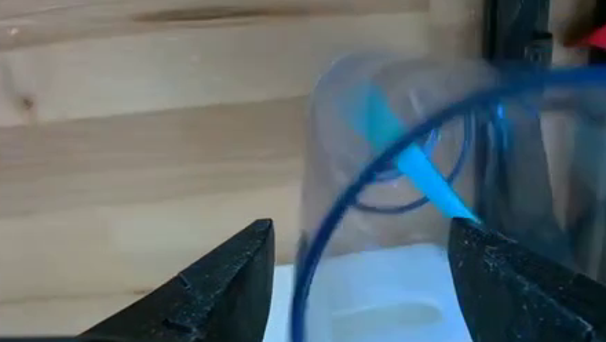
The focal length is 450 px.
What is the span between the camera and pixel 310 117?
22.1 centimetres

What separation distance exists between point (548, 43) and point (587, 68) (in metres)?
0.025

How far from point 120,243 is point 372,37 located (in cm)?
16.8

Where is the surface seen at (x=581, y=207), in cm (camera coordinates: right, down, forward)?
(14.4, 1.9, 21.7)

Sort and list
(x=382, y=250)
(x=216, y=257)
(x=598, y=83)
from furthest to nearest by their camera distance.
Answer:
(x=382, y=250) → (x=598, y=83) → (x=216, y=257)

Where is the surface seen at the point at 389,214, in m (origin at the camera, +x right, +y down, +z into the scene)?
(0.046, 0.023, 0.231)

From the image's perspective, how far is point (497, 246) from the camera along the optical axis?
3.40 inches

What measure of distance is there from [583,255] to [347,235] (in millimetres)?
126

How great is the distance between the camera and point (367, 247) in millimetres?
235

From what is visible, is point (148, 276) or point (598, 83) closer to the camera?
point (598, 83)

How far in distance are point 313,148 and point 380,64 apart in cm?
5.3

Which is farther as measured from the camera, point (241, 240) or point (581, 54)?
point (581, 54)

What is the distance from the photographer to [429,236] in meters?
0.233

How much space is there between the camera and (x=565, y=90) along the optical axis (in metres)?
0.198

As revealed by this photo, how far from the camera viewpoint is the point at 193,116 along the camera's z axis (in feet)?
0.720

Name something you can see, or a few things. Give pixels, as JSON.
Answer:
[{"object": "clear cup", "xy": [511, 224]}, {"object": "teal-handled spoon", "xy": [422, 168]}]

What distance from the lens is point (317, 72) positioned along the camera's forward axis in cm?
21.3

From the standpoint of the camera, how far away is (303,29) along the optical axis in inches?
8.09
